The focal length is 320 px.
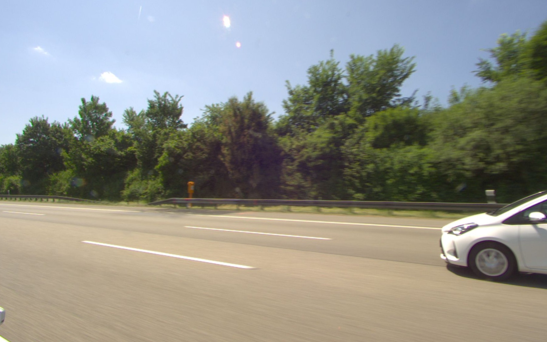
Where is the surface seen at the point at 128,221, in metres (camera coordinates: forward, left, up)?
(14.34, 6.44, -2.18)

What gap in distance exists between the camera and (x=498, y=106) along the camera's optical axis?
56.9 ft

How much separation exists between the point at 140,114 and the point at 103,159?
10218 millimetres

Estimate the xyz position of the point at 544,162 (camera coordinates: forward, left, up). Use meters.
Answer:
(16.81, -14.84, 0.44)

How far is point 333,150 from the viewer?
81.7ft

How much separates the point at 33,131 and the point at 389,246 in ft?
198

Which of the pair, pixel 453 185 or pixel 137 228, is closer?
pixel 137 228

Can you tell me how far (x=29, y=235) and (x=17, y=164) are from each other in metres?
64.7

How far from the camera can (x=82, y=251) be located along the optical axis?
7.69 meters

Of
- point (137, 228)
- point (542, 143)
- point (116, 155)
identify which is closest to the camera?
point (137, 228)

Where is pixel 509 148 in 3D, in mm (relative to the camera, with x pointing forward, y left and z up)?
(17595, -13390, 1214)

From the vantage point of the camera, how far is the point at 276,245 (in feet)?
26.7

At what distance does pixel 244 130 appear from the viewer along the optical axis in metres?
29.8

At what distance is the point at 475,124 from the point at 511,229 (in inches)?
711

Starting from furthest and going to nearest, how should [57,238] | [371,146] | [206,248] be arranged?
[371,146]
[57,238]
[206,248]

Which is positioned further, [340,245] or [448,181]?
[448,181]

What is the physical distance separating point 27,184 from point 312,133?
47180mm

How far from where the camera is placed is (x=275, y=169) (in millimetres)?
28448

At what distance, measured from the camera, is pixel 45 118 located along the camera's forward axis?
54062 mm

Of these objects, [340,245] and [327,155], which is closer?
[340,245]

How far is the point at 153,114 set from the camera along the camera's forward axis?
41025 mm

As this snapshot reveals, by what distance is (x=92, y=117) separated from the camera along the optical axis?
46.9 m

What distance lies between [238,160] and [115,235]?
19543 millimetres
